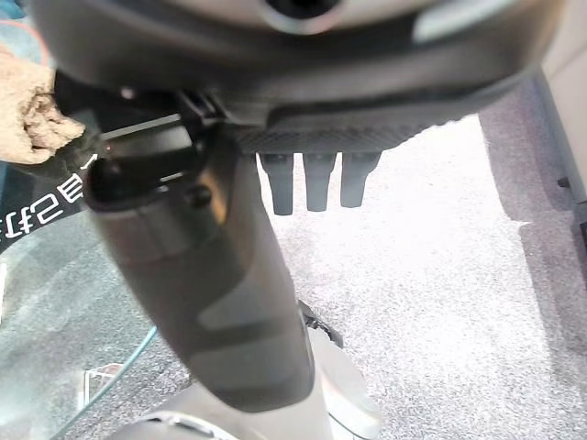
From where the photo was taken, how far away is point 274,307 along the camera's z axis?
76mm

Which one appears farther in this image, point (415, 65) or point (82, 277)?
point (82, 277)

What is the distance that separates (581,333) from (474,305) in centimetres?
20.0

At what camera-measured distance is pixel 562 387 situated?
492 millimetres

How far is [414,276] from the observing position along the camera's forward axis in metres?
0.557

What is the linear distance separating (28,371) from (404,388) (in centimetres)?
75.0

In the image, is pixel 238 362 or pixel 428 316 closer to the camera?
pixel 238 362

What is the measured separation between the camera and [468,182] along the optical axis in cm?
61.2

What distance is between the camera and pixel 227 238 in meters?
0.061

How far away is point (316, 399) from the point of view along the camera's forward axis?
150mm

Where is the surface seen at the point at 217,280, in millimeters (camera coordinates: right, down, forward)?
(-18, 12, 64)

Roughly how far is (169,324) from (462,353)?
0.604 meters

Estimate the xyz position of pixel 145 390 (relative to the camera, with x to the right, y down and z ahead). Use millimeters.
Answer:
(-284, 311, 526)

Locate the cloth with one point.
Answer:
[27,105]

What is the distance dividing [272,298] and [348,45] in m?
0.059

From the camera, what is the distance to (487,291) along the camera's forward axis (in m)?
0.543

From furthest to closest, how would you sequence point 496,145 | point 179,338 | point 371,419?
1. point 496,145
2. point 371,419
3. point 179,338

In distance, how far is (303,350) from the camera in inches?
3.67
